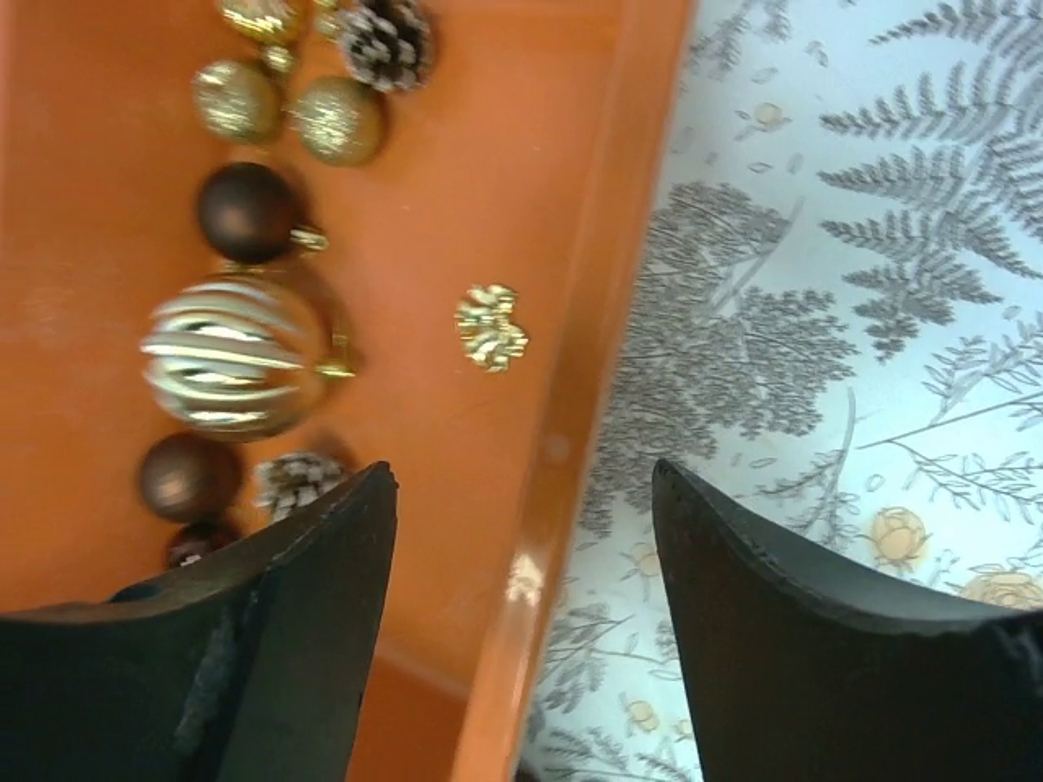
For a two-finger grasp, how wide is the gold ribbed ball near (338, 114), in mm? 38 millimetres
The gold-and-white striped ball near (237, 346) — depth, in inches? Depth: 10.2 inches.
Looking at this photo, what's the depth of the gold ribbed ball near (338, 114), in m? Maybe 0.275 metres.
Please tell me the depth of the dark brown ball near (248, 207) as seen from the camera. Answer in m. Its depth is about 0.288 metres.
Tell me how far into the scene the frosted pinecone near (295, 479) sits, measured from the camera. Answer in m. Somewhere near 0.287 metres.
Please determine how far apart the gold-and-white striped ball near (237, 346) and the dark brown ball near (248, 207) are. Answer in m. Straight line: 0.072 metres.
